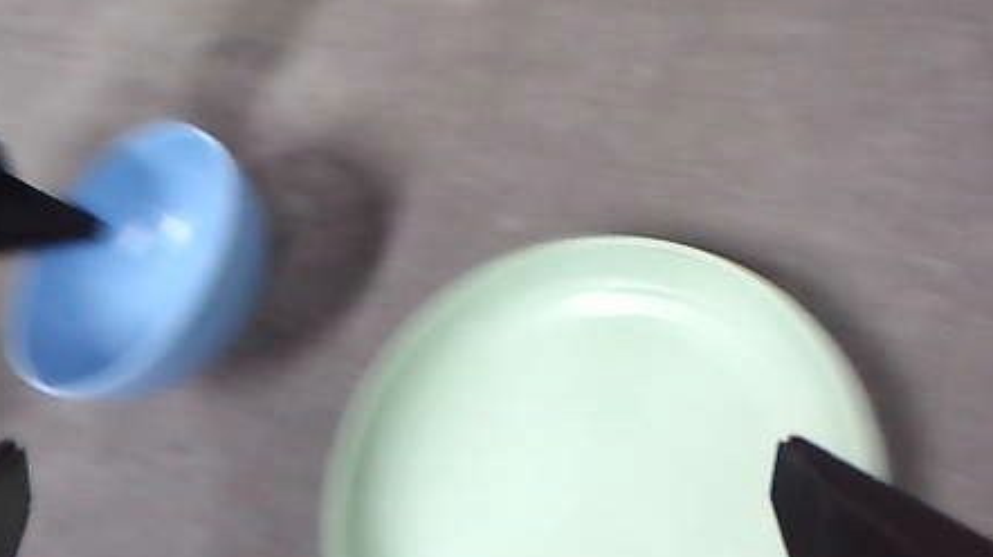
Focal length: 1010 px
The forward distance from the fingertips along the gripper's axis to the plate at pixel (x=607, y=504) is 0.21m.
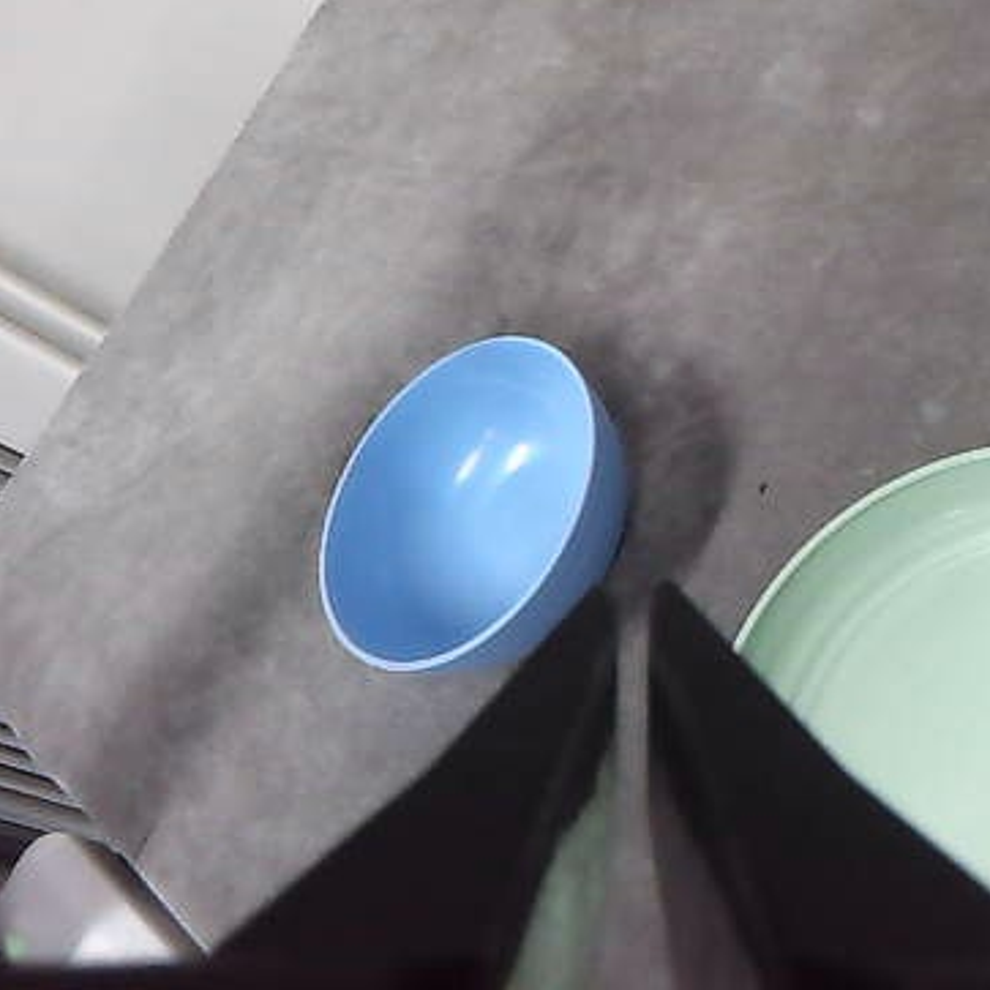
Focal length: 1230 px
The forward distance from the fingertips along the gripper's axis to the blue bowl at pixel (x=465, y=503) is 0.35m.
